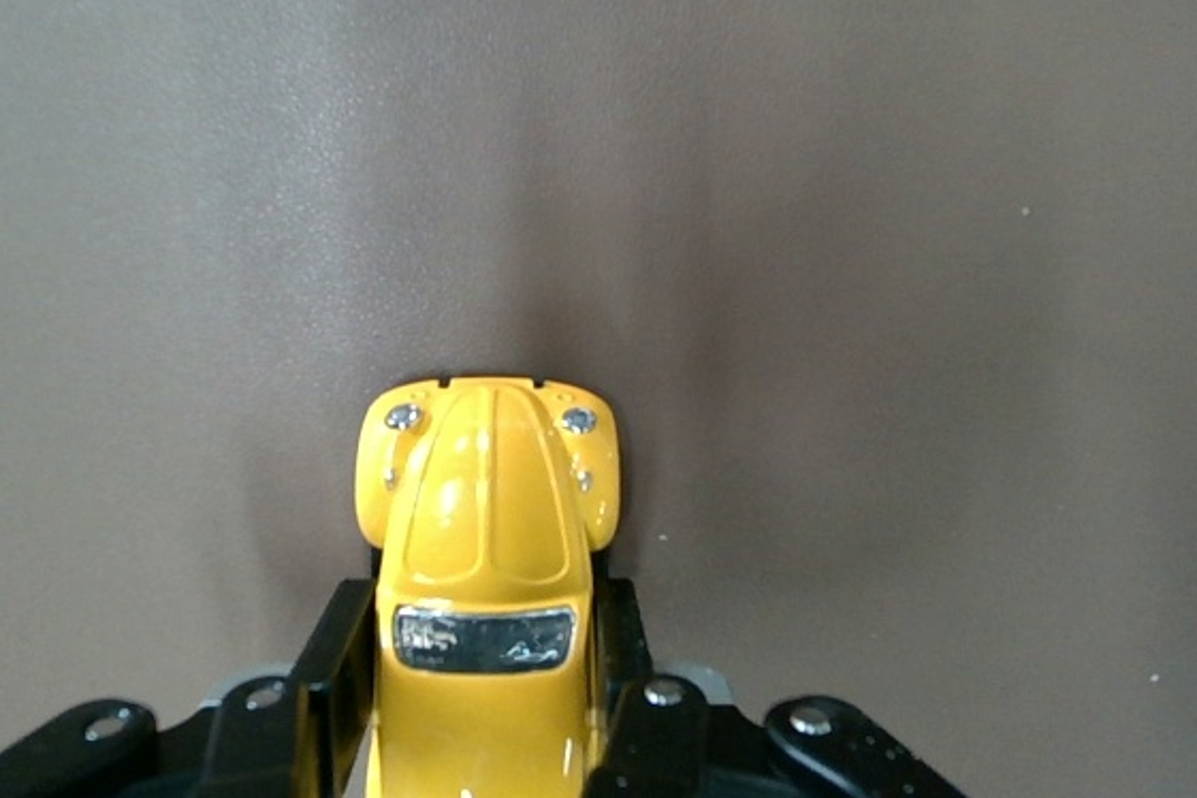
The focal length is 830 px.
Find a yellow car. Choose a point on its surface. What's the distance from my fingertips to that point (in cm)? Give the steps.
Where the fingertips would meet: at (483, 622), depth ≈ 16.4 cm
Yellow car: at (489, 476), depth ≈ 13.6 cm
Ahead = object depth − fingertip depth = 13.6 − 16.4 = -2.8 cm
Right of the fingertips ≈ 0.3 cm
Down from the fingertips ≈ -3.5 cm
Total distance = √(ahead² + right² + down²) = √((-2.8)² + 0.3² + (-3.5)²) = 4.5 cm
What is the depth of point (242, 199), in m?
0.152
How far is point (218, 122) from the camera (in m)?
0.150
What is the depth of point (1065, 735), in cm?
17.3
